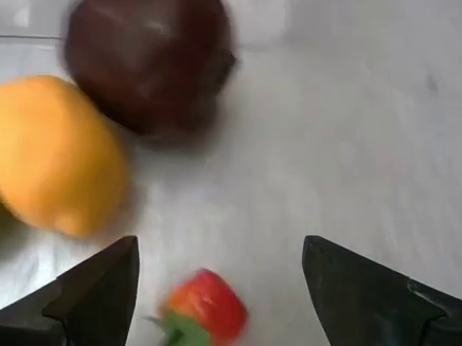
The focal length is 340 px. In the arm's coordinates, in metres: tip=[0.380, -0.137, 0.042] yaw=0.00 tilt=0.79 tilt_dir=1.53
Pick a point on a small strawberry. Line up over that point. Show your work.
Small strawberry: at (200, 314)
Where the gripper would land: (213, 271)
Error right in the picture ≈ -0.006 m
Error up in the picture ≈ -0.016 m
Picture right, in the arm's axes = (cos(yaw), sin(yaw)) = (cos(0.00), sin(0.00)) = (1.000, 0.000)
Picture up, in the arm's axes = (-sin(yaw), cos(yaw)) = (0.000, 1.000)
Move = error right × picture right + error up × picture up = -0.006 × (1.000, 0.000) + (-0.016) × (0.000, 1.000) = (-0.006, -0.016) m
New position = tip + move = (0.380, -0.137) + (-0.006, -0.016) = (0.374, -0.153) m
Length of the move = √((-0.006)² + (-0.016)²) = 0.017 m
Lined up before the move (within 0.02 m)? 0.017 < 0.02, so yes
